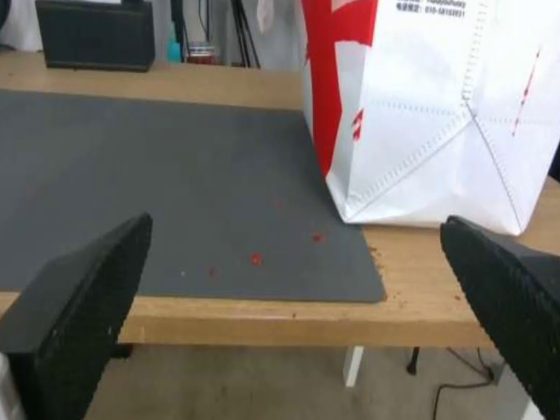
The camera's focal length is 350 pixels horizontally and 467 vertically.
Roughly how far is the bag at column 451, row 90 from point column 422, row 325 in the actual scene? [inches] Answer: 6.1 inches.
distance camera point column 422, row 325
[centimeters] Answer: 26.2 centimeters.
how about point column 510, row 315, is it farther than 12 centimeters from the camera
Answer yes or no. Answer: No.
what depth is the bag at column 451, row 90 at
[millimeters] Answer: 305 millimeters.
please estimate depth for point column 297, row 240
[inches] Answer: 12.8 inches.
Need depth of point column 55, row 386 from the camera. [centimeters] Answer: 6.7 centimeters.
